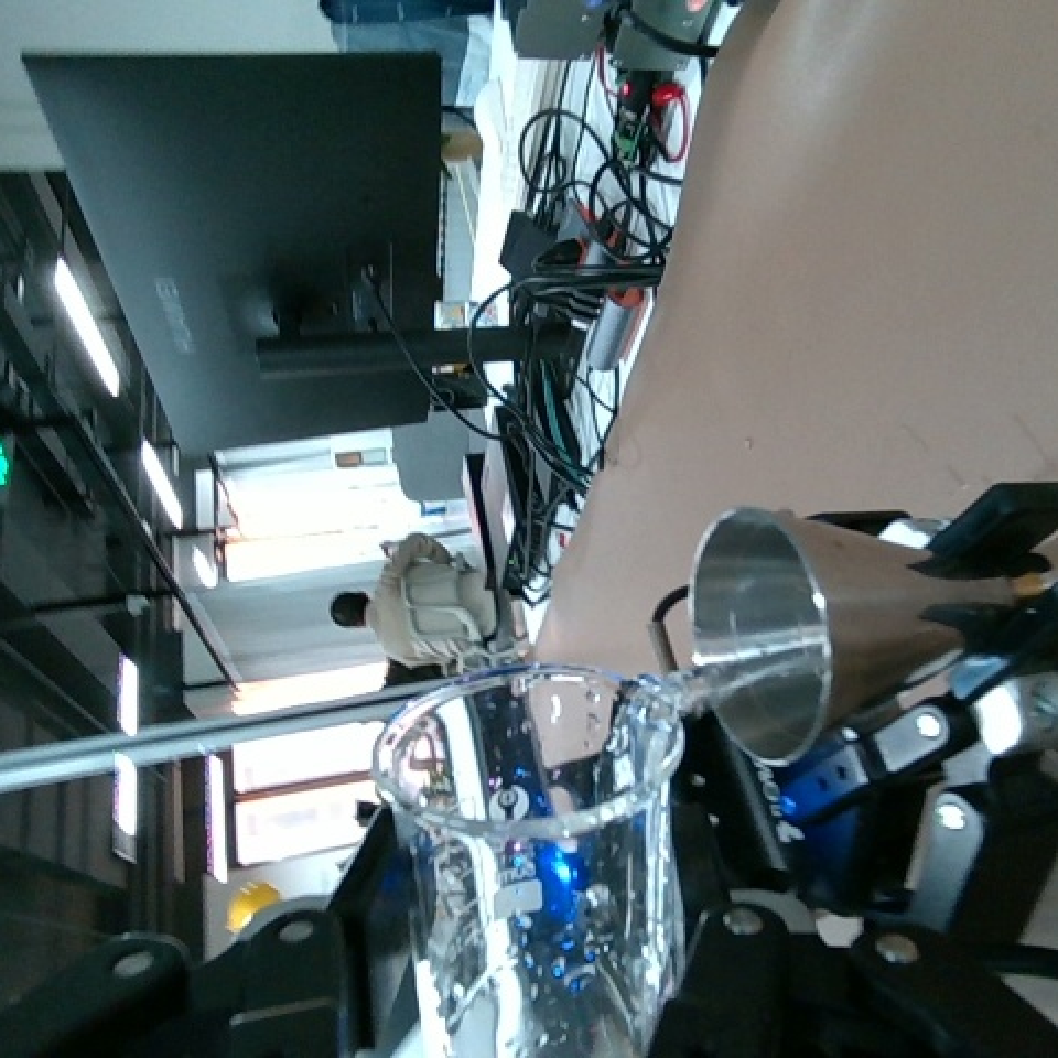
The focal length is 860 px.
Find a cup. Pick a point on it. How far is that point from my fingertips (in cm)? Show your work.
Where the fingertips would meet: pixel (544, 842), depth ≈ 16.4 cm
Cup: pixel (523, 776), depth ≈ 16.6 cm
Ahead = object depth - fingertip depth = 16.6 - 16.4 = 0.2 cm
Right of the fingertips ≈ -0.4 cm
Down from the fingertips ≈ -1.2 cm
Distance = √(ahead² + right² + down²) = √(0.2² + (-0.4)² + (-1.2)²) = 1.3 cm
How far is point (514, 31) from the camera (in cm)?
53.5
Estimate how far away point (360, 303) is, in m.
0.920
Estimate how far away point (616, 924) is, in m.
0.134
